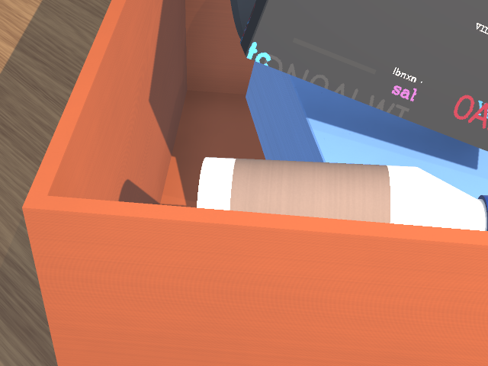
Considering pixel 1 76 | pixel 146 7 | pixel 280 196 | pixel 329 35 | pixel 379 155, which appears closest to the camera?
pixel 280 196

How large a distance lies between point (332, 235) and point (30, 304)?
1.029 feet

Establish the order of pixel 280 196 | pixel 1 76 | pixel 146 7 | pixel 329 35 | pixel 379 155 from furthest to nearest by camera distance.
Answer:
pixel 1 76 > pixel 146 7 > pixel 379 155 > pixel 329 35 > pixel 280 196

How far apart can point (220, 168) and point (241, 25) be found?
0.228 metres

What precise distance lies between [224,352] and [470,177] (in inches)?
7.39

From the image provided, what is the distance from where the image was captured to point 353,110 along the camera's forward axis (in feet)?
1.534

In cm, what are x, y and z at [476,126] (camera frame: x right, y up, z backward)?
(12.6, 3.0, -41.0)

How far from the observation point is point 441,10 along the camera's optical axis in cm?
39.0

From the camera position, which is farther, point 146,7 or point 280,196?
point 146,7

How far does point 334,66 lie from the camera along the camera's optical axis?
0.396 m

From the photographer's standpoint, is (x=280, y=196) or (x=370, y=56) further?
(x=370, y=56)

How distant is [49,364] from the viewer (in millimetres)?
501

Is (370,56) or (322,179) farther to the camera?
(370,56)

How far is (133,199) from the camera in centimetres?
49.4

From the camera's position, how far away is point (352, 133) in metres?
0.450

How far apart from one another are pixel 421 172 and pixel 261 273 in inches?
3.73

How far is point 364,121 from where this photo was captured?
462 millimetres

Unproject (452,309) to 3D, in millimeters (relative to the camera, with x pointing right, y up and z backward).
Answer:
(87, -53, -317)

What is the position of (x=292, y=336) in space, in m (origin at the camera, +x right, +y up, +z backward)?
(0.022, -0.069, -0.338)

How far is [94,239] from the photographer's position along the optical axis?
12.03 inches

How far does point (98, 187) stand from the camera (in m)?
0.391

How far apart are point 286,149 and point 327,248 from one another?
7.66 inches

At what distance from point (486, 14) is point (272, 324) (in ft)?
0.646
